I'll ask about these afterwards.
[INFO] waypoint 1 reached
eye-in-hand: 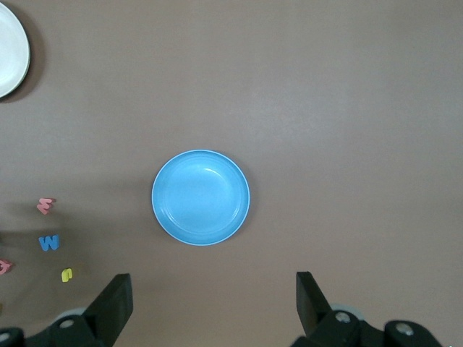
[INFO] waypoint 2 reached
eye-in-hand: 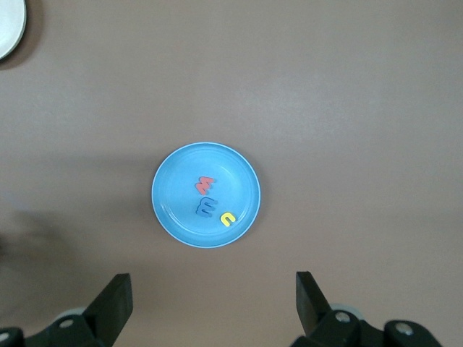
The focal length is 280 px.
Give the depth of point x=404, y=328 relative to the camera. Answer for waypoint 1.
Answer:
Roughly 9.4 centimetres.
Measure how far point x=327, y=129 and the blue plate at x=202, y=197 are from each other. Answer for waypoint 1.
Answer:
I get 29.6 centimetres.
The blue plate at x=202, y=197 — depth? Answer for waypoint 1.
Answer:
Estimated at 58.4 centimetres.
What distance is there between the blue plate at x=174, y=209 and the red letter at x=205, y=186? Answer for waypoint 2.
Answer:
~7.6 centimetres
